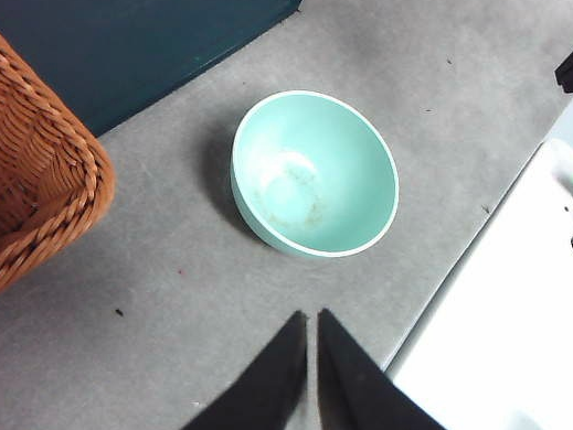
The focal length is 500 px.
- Need the farther of point <565, 361> and point <2, 249> from the camera.
= point <565, 361>
- Work out how far point <226, 340> is from the camera's viewpoint. Answer in millimeters. No need to be exact.
= 326
- Straight-line distance, point <226, 340> to point <247, 352> (millimeters)? No need to be exact.
= 16
- How far away does point <176, 89> sit from the point where this was shot (millimeters)? No need to be exact.
= 374
- Can you tell how far point <247, 352> is from the camera (millimeters)? No need to be exact.
= 328
- What depth would a depth sensor at the camera report for point <125, 185> (millimeters)? No need to be exact.
= 336
